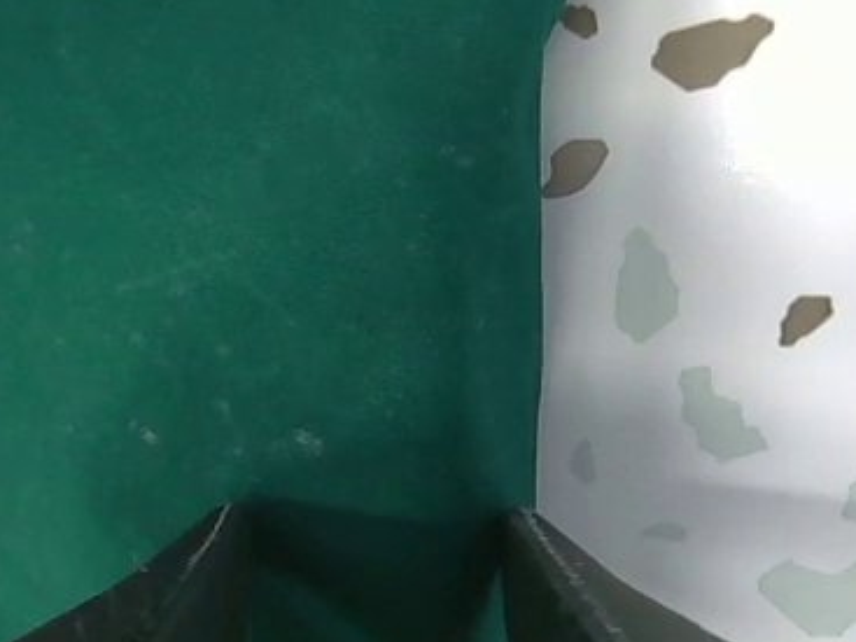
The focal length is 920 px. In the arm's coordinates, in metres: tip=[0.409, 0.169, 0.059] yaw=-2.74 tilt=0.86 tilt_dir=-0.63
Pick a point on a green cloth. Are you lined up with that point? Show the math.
Green cloth: pixel (80, 199)
Going straight down, the gripper lands at: (391, 520)
Error right in the picture ≈ -0.065 m
Error up in the picture ≈ 0.054 m
Picture right, in the arm's axes = (cos(yaw), sin(yaw)) = (cos(-2.74), sin(-2.74)) = (-0.920, -0.391)
Picture up, in the arm's axes = (-sin(yaw), cos(yaw)) = (0.391, -0.920)
Move = error right × picture right + error up × picture up = -0.065 × (-0.920, -0.391) + 0.054 × (0.391, -0.920) = (0.081, -0.024) m
Goal = tip + move = (0.409, 0.169) + (0.081, -0.024) = (0.490, 0.145) m
Length of the move = √(0.081² + (-0.024)²) = 0.084 m
Lined up (within 0.02 m)? 0.084 ≥ 0.02, so no
